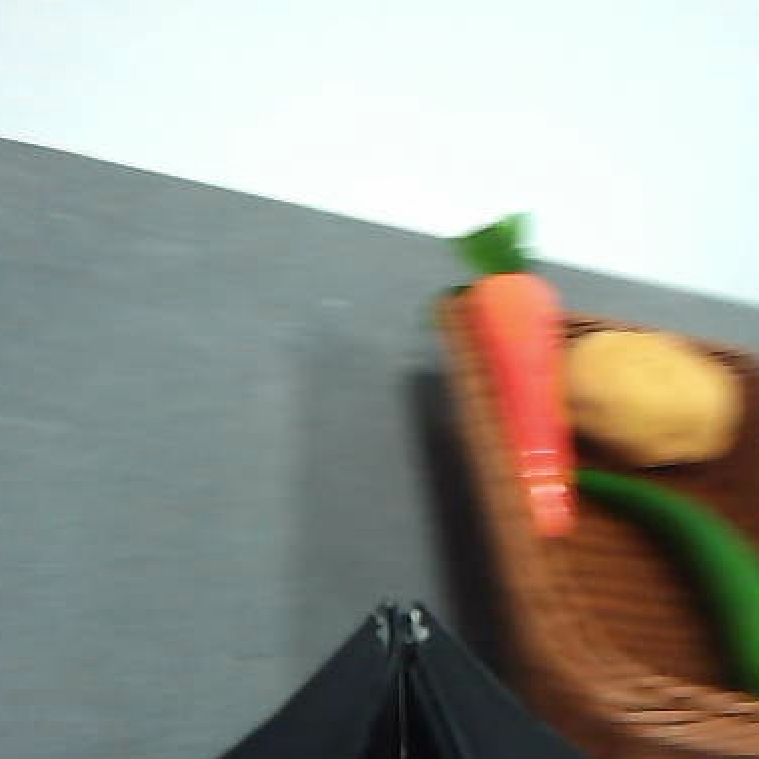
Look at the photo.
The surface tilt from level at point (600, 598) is 3 degrees.
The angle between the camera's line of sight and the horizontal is 25 degrees.
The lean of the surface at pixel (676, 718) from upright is 54 degrees.
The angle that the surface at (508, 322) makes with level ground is 33 degrees.
